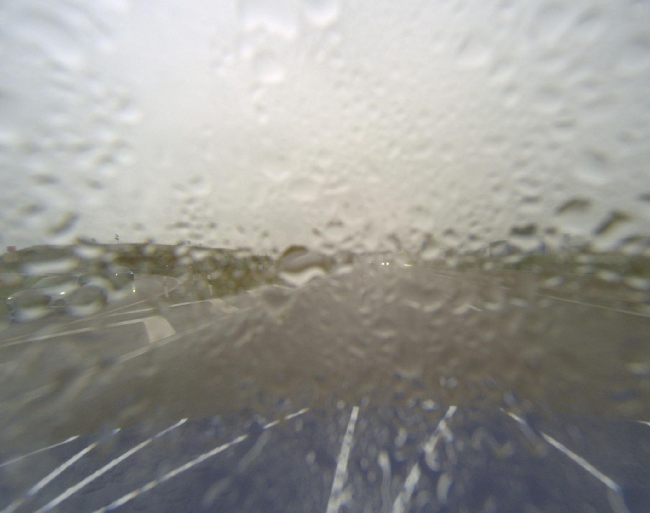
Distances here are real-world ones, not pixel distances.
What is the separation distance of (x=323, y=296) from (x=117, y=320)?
7.47 m

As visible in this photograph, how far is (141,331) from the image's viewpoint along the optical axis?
7.99 m

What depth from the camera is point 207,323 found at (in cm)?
863

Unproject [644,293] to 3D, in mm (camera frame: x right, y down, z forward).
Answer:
(9374, 1065, 7350)

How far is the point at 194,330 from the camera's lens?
25.1 ft

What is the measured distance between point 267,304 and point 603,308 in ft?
38.2

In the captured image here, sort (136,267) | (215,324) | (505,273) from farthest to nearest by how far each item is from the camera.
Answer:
(136,267), (505,273), (215,324)

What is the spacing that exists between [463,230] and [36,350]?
28.3 ft

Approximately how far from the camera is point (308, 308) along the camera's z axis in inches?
407

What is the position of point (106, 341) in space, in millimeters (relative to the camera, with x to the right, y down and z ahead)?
(-4823, 1912, 7000)

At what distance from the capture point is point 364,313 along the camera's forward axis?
870cm

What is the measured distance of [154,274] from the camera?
46.5 meters

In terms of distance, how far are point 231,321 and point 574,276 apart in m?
13.1

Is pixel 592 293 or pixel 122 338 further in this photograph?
pixel 592 293

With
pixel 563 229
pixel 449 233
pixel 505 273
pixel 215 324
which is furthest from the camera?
pixel 563 229

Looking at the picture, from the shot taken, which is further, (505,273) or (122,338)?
(505,273)

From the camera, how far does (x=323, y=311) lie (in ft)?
31.3

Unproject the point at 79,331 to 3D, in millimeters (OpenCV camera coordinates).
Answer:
(-6441, 2007, 8403)

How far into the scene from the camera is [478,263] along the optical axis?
2118cm

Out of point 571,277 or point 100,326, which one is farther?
point 571,277

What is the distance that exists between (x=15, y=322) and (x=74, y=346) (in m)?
8.30

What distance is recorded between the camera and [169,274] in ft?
144

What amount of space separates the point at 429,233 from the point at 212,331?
20.3ft
